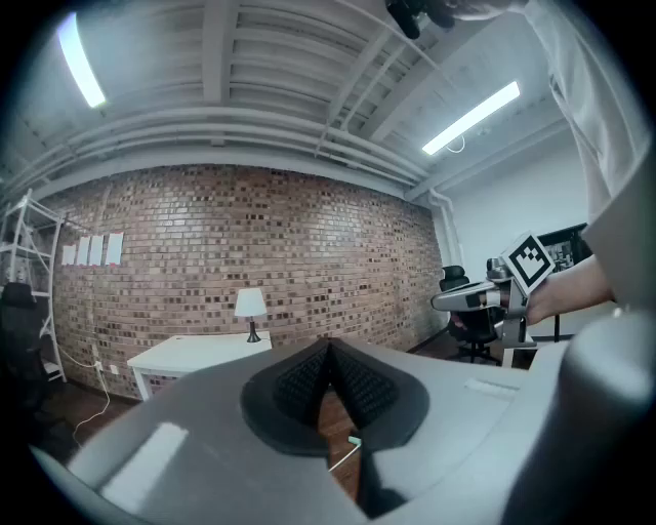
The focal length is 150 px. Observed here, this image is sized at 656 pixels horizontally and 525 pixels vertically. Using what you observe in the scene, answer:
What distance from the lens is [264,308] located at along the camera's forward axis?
99.8 cm

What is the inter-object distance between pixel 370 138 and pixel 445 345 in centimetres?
298.4

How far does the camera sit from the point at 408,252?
84.71 inches

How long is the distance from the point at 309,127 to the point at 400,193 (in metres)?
1.83

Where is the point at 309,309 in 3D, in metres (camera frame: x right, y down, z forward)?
(-0.167, 0.441, 1.395)

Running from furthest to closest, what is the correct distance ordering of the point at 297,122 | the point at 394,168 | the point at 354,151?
the point at 394,168
the point at 354,151
the point at 297,122

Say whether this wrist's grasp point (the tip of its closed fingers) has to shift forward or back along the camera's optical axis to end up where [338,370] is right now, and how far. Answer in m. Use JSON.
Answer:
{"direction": "back", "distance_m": 0.019}

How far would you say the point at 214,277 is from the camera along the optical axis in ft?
3.64

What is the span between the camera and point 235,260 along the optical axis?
1201mm

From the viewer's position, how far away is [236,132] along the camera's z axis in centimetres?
114.6

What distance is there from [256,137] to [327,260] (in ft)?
4.85

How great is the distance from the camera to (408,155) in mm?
2071

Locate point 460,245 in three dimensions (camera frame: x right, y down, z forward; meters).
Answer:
(2.222, -0.269, 2.095)

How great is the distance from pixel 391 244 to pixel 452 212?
4.631 feet

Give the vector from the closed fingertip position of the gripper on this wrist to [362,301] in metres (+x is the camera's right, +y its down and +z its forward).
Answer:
(0.382, 0.392, 1.544)

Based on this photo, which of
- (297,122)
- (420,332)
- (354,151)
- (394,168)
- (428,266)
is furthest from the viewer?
(428,266)

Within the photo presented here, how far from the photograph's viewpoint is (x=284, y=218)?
1.45 meters

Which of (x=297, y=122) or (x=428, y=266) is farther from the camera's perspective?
(x=428, y=266)

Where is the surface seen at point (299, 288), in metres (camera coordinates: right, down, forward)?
(-0.250, 0.248, 1.395)

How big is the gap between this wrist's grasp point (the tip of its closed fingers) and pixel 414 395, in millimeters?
71

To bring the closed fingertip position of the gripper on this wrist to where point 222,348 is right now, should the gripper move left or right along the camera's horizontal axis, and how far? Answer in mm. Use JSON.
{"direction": "left", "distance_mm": 654}

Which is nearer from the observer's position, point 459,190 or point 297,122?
point 297,122

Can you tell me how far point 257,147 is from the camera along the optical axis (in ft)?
4.85

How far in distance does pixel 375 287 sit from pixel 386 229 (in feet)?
2.77

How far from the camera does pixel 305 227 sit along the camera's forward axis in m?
1.53

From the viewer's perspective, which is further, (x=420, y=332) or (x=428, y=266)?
(x=428, y=266)

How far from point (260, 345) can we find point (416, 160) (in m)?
3.29
